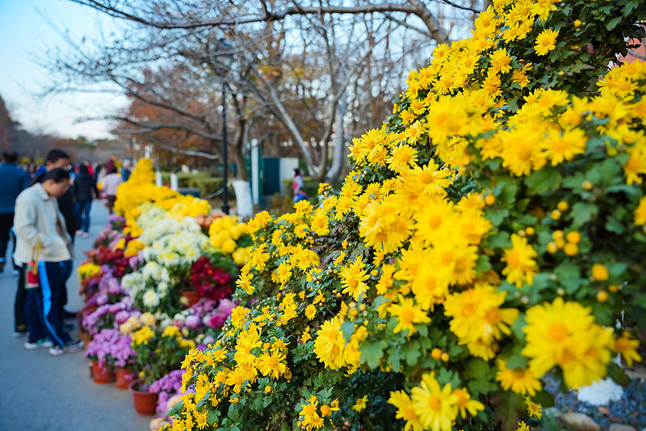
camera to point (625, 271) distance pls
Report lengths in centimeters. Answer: The camera is 125.4cm from point (625, 271).
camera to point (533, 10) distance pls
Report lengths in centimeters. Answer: The camera is 185.1cm from point (533, 10).
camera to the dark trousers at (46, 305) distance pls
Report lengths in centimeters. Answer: The camera is 385.3cm from the dark trousers at (46, 305).
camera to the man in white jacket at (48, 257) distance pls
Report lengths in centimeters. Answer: The camera is 387.0cm from the man in white jacket at (48, 257).
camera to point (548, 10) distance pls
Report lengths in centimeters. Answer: The camera is 181.6cm from point (548, 10).
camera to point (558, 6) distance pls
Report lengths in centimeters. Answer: The camera is 182.8cm from point (558, 6).
